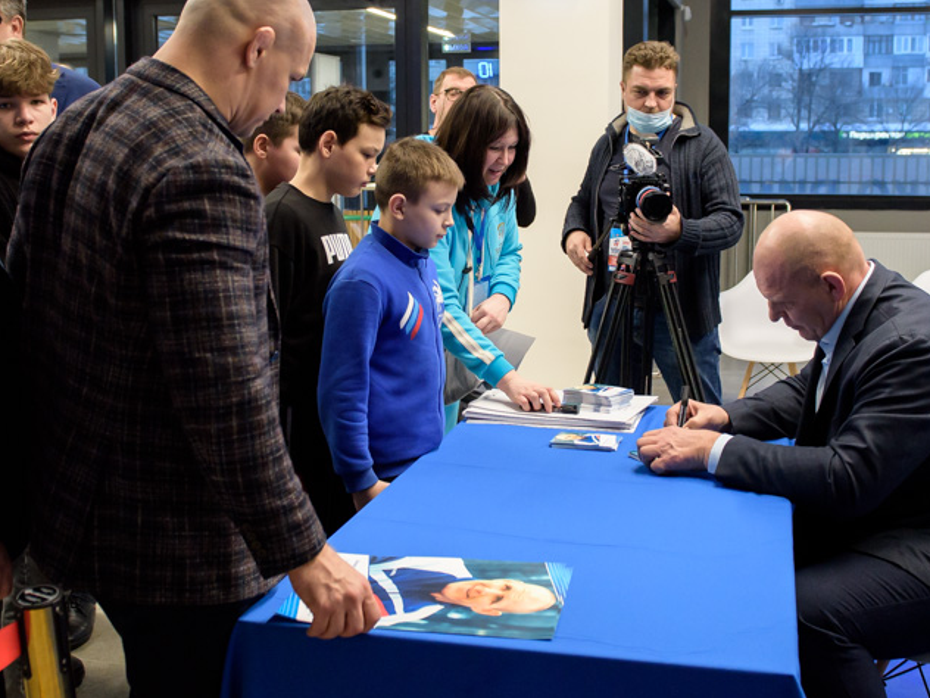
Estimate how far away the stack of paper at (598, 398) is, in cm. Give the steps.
Endpoints: (562, 397), (633, 397)
Real size ≈ 15.5 cm
Apparent size = 633 - 562 = 71 px
Focal length ≈ 1160 px
Depth = focal length × real size / apparent size = 1160 × 15.5 / 71 = 253.2 cm
